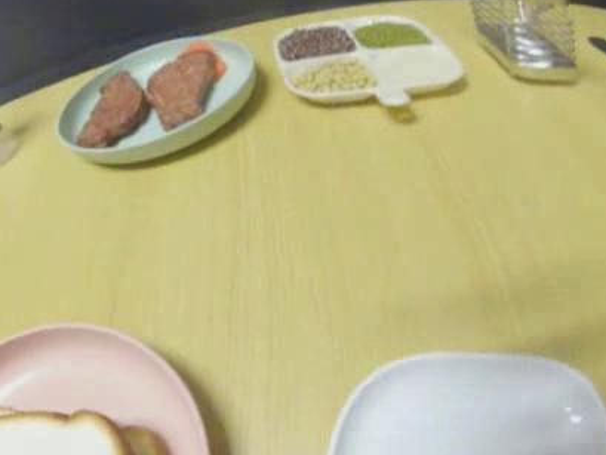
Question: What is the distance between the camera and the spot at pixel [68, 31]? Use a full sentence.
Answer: By my estimate, the spot at pixel [68, 31] is 616 mm from the camera.

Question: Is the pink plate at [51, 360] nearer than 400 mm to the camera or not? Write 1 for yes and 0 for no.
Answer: 1

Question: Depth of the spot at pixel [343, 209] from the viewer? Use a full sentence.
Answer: From the viewpoint of this photo, the spot at pixel [343, 209] is 325 mm away.

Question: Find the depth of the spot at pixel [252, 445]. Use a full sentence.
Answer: The camera is separated from the spot at pixel [252, 445] by 218 mm.

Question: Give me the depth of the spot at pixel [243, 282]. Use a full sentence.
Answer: From the viewpoint of this photo, the spot at pixel [243, 282] is 294 mm away.

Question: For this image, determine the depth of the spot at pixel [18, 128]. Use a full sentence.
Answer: Seen from the camera, the spot at pixel [18, 128] lies at a depth of 524 mm.

